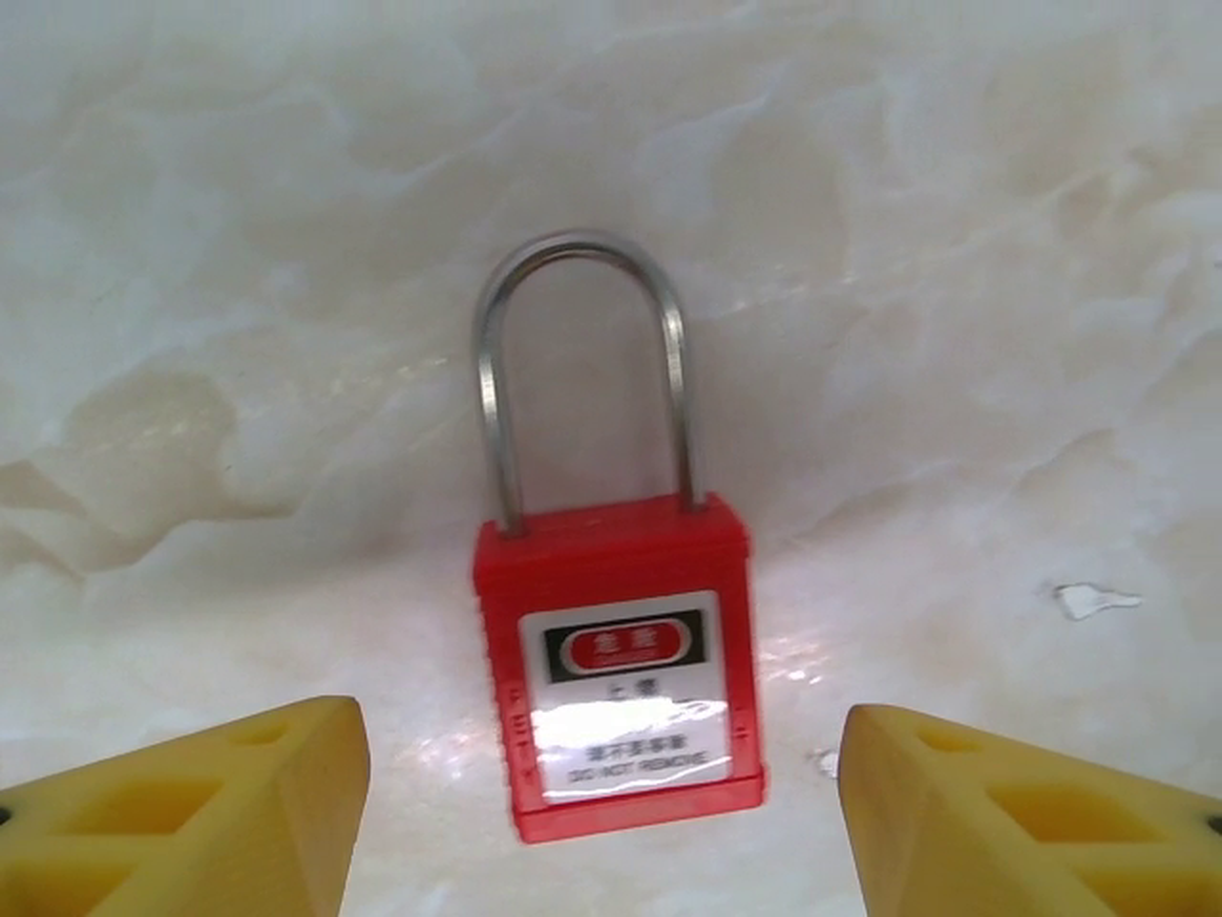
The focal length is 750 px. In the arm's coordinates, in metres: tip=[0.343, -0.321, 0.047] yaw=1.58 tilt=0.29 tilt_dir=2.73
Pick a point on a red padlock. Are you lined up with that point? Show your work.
Red padlock: pixel (621, 669)
Spot straight below the gripper: (593, 692)
Gap right in the picture ~ 0.004 m
Gap up in the picture ~ 0.003 m
Picture right, in the arm's axes = (cos(yaw), sin(yaw)) = (cos(1.58), sin(1.58)) = (-0.009, 1.000)
Picture up, in the arm's axes = (-sin(yaw), cos(yaw)) = (-1.000, -0.009)
Move = gap right * picture right + gap up * picture up = 0.004 * (-0.009, 1.000) + 0.003 * (-1.000, -0.009) = (-0.003, 0.004) m
New position = tip + move = (0.343, -0.321) + (-0.003, 0.004) = (0.340, -0.317) m
Distance to move = sqrt((-0.003)**2 + 0.004**2) = 0.005 m
Lined up (within 0.02 m)? 0.005 < 0.02, so yes
